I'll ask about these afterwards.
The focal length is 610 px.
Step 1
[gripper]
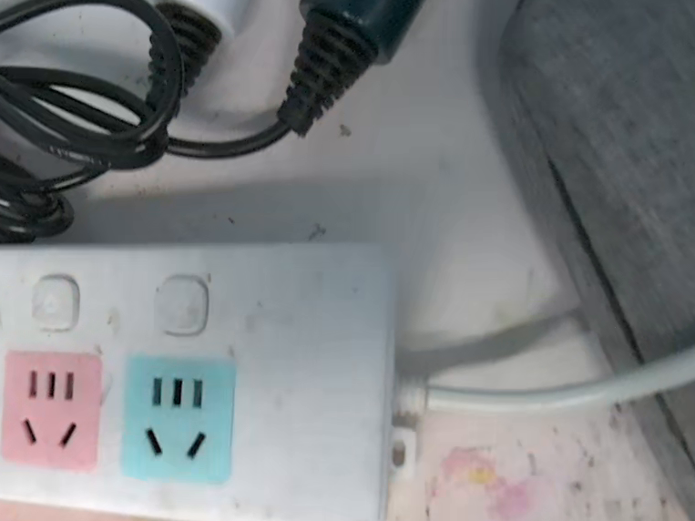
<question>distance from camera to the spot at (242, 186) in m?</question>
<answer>0.218 meters</answer>
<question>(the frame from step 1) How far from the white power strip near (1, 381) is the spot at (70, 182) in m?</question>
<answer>0.068 meters</answer>
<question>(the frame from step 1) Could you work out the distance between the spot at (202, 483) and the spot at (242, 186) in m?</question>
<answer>0.097 meters</answer>
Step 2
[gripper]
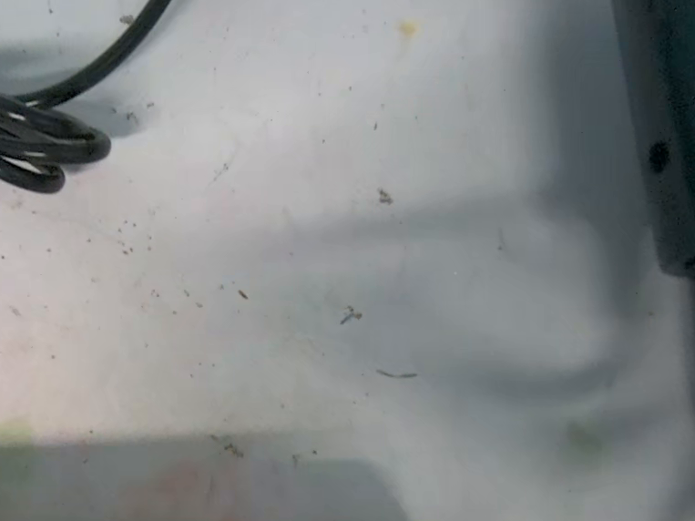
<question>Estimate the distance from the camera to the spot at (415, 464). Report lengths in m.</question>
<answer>0.161 meters</answer>
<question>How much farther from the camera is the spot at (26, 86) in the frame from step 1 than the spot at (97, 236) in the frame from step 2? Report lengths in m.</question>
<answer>0.039 meters</answer>
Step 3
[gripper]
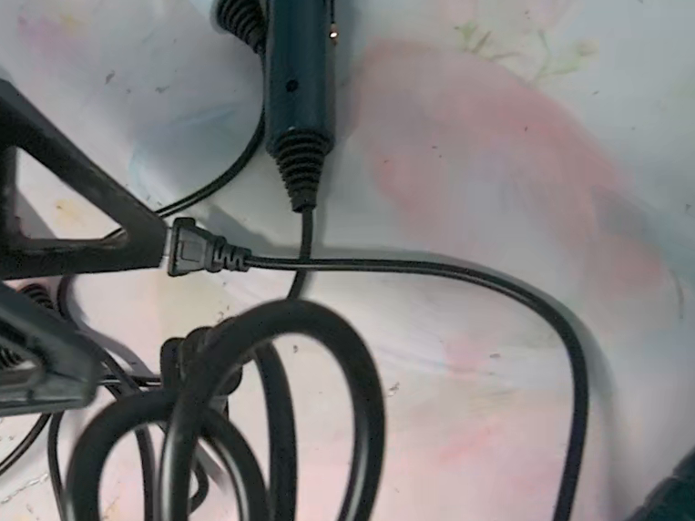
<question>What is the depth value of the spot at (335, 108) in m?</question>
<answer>0.303 meters</answer>
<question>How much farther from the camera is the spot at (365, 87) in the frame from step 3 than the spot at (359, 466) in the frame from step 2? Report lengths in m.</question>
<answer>0.171 meters</answer>
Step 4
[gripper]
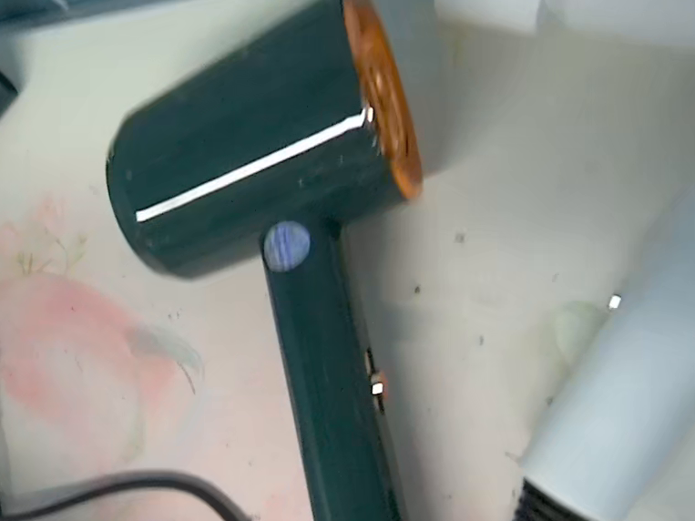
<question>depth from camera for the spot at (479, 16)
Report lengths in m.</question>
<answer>0.253 meters</answer>
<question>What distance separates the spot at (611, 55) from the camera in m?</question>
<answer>0.267 meters</answer>
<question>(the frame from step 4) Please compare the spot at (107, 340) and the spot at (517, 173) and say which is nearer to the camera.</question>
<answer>The spot at (517, 173)</answer>
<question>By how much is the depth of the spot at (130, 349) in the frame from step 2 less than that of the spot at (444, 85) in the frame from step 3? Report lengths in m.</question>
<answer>0.161 meters</answer>
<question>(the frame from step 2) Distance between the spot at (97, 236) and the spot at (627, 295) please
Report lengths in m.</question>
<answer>0.139 meters</answer>
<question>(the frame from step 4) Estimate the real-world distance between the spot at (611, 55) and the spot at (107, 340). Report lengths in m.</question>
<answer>0.242 meters</answer>
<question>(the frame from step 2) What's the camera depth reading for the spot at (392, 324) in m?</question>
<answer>0.170 meters</answer>
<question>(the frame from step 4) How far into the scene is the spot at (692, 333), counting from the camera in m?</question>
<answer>0.203 meters</answer>
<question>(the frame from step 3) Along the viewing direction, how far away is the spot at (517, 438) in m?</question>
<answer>0.254 meters</answer>
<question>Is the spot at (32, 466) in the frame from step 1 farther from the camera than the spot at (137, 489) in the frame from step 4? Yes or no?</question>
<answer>No</answer>
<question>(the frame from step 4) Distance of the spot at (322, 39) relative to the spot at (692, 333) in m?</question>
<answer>0.140 meters</answer>
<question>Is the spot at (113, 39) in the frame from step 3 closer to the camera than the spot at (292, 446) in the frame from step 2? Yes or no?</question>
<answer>No</answer>
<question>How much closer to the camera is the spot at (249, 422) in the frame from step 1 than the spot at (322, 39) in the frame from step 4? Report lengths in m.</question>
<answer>0.057 meters</answer>
